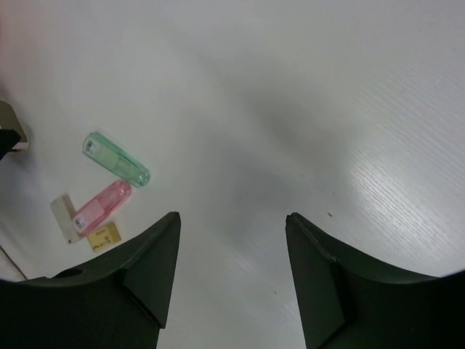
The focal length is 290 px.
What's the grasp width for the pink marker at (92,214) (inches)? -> 1.0 in
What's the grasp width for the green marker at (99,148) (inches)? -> 1.0 in
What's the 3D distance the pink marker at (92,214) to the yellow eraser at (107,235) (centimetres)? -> 2.9 cm
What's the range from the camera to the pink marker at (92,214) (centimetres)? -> 31.2 cm
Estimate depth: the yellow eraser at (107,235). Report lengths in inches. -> 12.2 in
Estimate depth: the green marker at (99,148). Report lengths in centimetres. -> 30.1 cm
